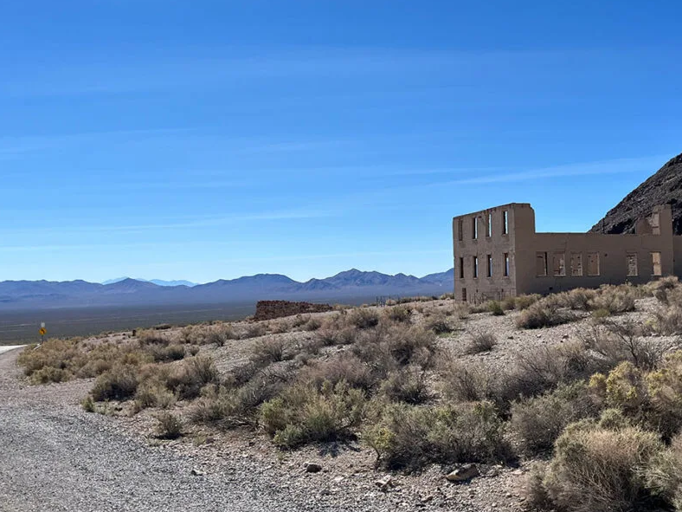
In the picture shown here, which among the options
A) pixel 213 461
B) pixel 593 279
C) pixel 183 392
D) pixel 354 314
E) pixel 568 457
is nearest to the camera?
pixel 568 457

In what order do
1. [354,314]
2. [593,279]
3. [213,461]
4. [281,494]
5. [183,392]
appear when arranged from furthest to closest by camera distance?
[593,279]
[354,314]
[183,392]
[213,461]
[281,494]

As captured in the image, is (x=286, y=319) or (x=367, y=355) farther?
(x=286, y=319)

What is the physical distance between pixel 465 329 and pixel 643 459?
15231 millimetres

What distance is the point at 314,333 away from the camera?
81.4 ft

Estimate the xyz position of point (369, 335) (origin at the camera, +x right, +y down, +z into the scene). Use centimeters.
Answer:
(83, 227, 2066)

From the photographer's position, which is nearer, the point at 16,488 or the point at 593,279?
the point at 16,488

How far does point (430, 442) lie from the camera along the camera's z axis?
29.5ft

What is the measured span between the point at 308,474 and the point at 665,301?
1489 centimetres

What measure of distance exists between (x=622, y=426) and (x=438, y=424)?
2.38 m

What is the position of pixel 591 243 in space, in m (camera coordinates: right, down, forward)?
(13.12, -0.63, 37.46)

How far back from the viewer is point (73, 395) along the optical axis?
19.3 metres

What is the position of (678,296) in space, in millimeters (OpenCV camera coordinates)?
(9270, 1120, 19549)

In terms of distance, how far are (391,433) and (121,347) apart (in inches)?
968

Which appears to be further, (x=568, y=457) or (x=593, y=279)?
(x=593, y=279)

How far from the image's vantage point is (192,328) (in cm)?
3832

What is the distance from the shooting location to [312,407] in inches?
435

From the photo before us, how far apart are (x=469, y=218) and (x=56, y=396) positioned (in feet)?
86.0

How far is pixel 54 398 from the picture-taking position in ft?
62.1

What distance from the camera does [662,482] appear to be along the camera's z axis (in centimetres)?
599

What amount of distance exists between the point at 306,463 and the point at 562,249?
97.2 feet

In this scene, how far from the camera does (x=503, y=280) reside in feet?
117

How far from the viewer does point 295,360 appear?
18718 mm
